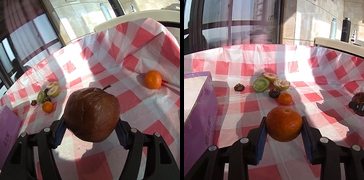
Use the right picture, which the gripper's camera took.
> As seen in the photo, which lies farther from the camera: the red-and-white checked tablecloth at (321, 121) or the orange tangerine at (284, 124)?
the red-and-white checked tablecloth
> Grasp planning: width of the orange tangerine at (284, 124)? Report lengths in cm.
3.5 cm
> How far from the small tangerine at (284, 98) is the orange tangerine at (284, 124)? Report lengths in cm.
23.3 cm
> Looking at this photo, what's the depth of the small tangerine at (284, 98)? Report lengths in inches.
13.0 in
